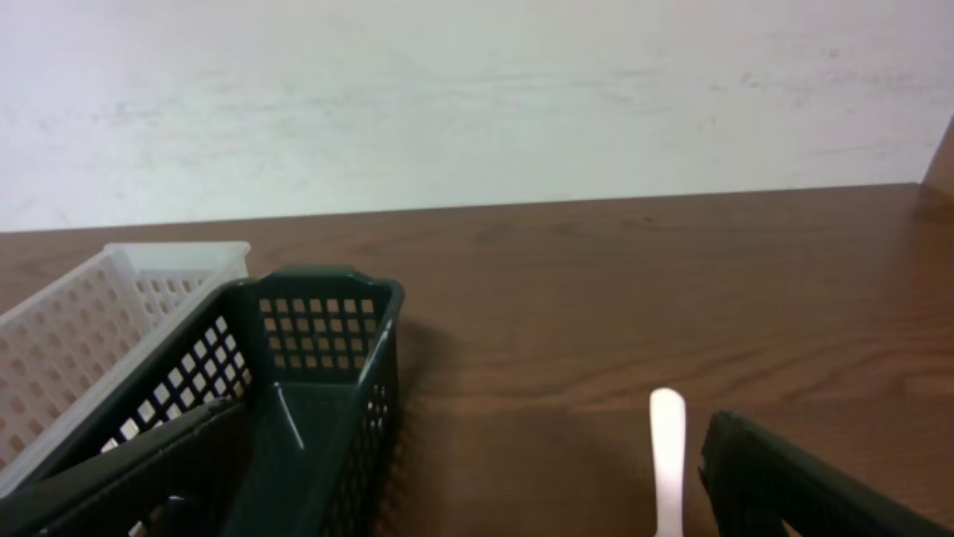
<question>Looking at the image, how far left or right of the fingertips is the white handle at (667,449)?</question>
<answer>4.6 inches to the right.</answer>
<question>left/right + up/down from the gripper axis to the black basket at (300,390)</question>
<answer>4.9 inches to the left, then 6.1 inches down.</answer>
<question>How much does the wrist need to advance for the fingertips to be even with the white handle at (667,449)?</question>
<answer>5.8 inches.</answer>
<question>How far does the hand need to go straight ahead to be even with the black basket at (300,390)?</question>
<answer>8.1 inches.</answer>
